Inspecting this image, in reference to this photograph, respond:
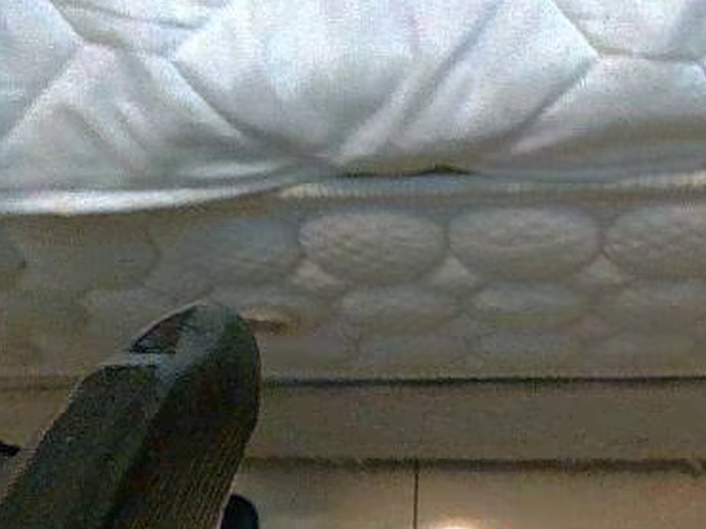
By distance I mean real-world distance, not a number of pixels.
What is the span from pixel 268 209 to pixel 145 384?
26.2cm

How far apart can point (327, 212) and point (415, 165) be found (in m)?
0.052

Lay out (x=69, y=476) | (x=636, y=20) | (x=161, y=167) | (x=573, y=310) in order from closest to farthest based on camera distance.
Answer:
(x=69, y=476) < (x=636, y=20) < (x=161, y=167) < (x=573, y=310)

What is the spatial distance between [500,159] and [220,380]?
22.4 cm

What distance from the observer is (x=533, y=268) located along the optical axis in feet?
1.181

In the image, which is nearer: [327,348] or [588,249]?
[588,249]

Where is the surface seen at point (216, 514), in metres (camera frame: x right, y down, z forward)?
(-0.015, 0.028, 0.089)

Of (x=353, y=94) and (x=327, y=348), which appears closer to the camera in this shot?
(x=353, y=94)

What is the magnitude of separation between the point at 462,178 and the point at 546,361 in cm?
19.2

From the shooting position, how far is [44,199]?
32.2cm

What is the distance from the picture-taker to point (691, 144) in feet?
0.916

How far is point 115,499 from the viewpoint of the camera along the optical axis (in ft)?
0.211

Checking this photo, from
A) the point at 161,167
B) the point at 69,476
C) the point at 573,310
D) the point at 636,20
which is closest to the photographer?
the point at 69,476

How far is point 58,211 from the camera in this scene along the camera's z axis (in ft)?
1.055

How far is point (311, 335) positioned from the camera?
0.441 meters

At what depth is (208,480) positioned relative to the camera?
0.279 feet

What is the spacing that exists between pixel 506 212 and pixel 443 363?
0.171m

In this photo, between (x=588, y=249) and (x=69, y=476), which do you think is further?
(x=588, y=249)

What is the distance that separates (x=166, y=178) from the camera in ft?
1.026

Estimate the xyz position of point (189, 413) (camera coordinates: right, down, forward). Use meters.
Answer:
(-0.016, 0.015, 0.079)

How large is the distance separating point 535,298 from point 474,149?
0.121 metres

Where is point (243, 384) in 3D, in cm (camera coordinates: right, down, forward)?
(-1.3, 1.5, 9.9)

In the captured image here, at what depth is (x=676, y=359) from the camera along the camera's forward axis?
44.4cm
